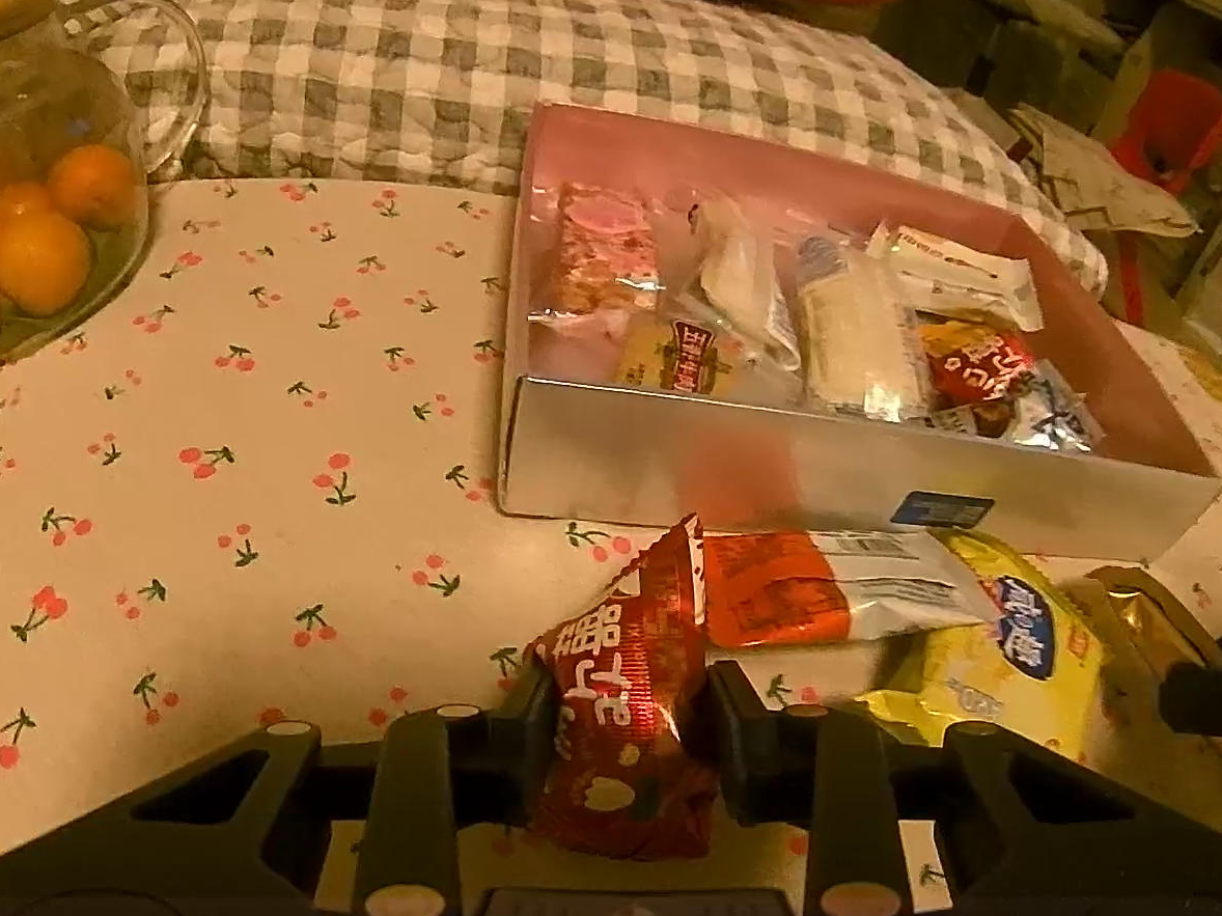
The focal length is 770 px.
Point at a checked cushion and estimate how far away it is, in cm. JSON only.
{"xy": [482, 64], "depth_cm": 30.9}
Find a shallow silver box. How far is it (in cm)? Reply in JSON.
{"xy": [845, 469], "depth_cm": 19.9}
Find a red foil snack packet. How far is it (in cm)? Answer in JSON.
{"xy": [628, 728], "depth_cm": 13.4}
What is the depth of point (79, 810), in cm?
12.7
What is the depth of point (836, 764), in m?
0.087
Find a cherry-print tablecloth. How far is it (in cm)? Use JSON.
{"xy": [119, 521], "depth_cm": 17.9}
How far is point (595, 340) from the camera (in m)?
0.246
